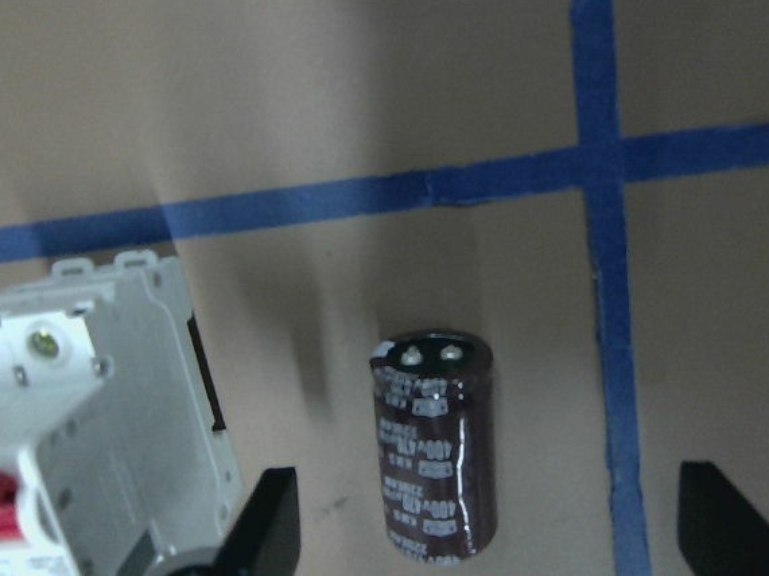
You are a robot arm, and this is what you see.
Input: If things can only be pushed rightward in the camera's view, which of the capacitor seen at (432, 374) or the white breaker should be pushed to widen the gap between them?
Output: the capacitor
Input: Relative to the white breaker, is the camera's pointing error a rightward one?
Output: yes
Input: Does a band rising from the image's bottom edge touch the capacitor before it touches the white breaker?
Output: no
